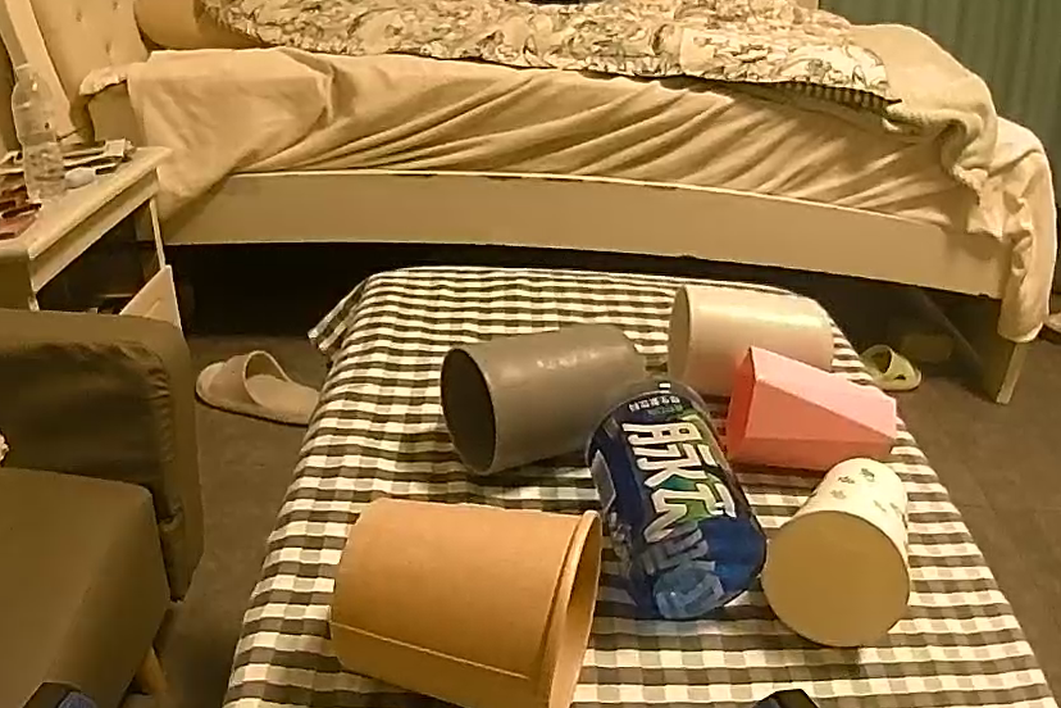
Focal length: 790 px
Q1. Camera directions only: what left/right, up/down and forward/back move takes the grey cup seen at (524,399) to the brown paper cup seen at (467,608)? Report lengths in cm.
A1. Left 3.7 cm / down 8.5 cm / back 13.0 cm.

Q2. Is the grey cup seen at (524,399) wider than a width of 20 cm? Yes or no?
A2. No.

Q3. Does the brown paper cup seen at (467,608) measure wider than 6 cm? Yes or no?
A3. Yes.

